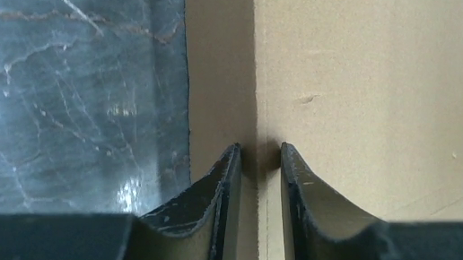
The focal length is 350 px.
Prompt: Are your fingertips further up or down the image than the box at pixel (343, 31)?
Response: down

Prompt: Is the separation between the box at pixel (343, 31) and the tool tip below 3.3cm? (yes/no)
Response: no

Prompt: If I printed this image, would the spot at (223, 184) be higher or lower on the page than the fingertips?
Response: lower

